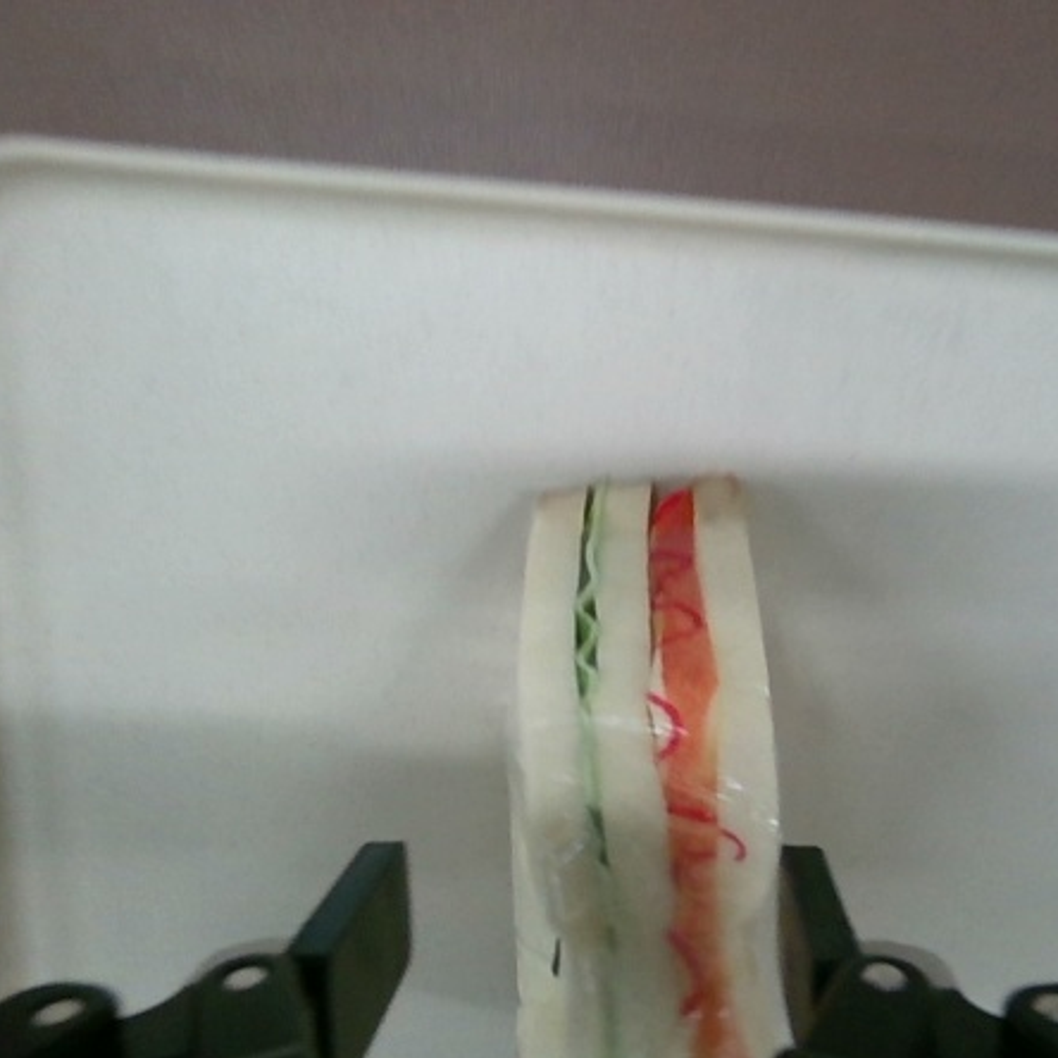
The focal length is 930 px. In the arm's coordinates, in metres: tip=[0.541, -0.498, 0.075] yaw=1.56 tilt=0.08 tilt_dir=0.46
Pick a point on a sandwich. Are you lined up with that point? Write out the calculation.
Sandwich: at (649, 787)
Spot straight below the gripper: (598, 880)
Offset right in the picture ≈ 0.010 m
Offset up in the picture ≈ 0.021 m
Picture right, in the arm's axes = (cos(yaw), sin(yaw)) = (cos(1.56), sin(1.56)) = (0.011, 1.000)
Picture up, in the arm's axes = (-sin(yaw), cos(yaw)) = (-1.000, 0.011)
Move = offset right · picture right + offset up · picture up = 0.010 · (0.011, 1.000) + 0.021 · (-1.000, 0.011) = (-0.021, 0.010) m
New position = tip + move = (0.541, -0.498) + (-0.021, 0.010) = (0.520, -0.488) m
Length of the move = √((-0.021)² + 0.010²) = 0.023 m
Lined up (within 0.02 m)? 0.023 ≥ 0.02, so no
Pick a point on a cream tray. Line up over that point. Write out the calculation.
Cream tray: at (256, 382)
Spot straight below the gripper: (598, 880)
Offset right in the picture ≈ -0.077 m
Offset up in the picture ≈ 0.085 m
Picture right, in the arm's axes = (cos(yaw), sin(yaw)) = (cos(1.56), sin(1.56)) = (0.011, 1.000)
Picture up, in the arm's axes = (-sin(yaw), cos(yaw)) = (-1.000, 0.011)
Move = offset right · picture right + offset up · picture up = -0.077 · (0.011, 1.000) + 0.085 · (-1.000, 0.011) = (-0.086, -0.076) m
New position = tip + move = (0.541, -0.498) + (-0.086, -0.076) = (0.455, -0.574) m
Length of the move = √((-0.086)² + (-0.076)²) = 0.115 m
Lined up to begin with (within 0.02 m)? 0.115 ≥ 0.02, so no
